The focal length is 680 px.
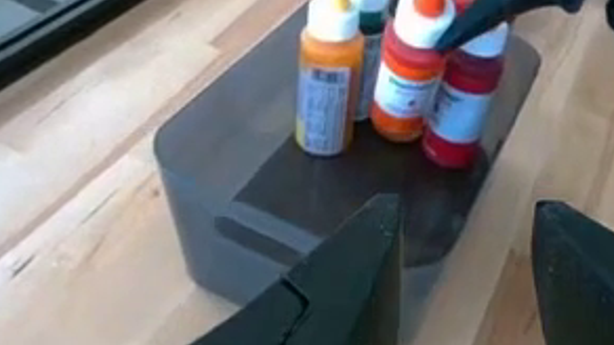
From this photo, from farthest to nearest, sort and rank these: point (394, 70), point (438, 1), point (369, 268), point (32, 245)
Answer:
point (32, 245), point (394, 70), point (438, 1), point (369, 268)

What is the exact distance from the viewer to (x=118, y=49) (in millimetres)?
490

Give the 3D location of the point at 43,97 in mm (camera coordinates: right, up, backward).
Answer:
(-161, 47, -449)

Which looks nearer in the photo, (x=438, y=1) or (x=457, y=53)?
(x=438, y=1)

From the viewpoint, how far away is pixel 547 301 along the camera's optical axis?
0.10m

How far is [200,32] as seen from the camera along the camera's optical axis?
0.51 metres

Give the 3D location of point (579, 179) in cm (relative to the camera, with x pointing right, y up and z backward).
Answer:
(17.5, -0.6, -42.1)

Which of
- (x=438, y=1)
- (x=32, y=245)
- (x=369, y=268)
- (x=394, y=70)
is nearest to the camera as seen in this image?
(x=369, y=268)

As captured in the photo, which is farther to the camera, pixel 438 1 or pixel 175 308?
pixel 175 308

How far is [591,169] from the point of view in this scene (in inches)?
16.86

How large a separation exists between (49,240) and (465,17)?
0.772ft

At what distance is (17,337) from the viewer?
0.33 meters

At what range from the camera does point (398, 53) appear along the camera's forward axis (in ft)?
1.08

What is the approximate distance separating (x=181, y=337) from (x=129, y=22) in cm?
27.0

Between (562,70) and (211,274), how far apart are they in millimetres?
323

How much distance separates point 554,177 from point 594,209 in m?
0.03

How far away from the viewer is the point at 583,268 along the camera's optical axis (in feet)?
0.27

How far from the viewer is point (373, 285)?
2.99 inches

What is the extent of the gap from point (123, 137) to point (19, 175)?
2.27 inches

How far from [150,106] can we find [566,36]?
340 mm

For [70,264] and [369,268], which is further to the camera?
[70,264]

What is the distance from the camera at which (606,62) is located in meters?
0.52

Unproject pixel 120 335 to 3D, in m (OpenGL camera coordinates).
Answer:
(-0.082, -0.073, -0.333)
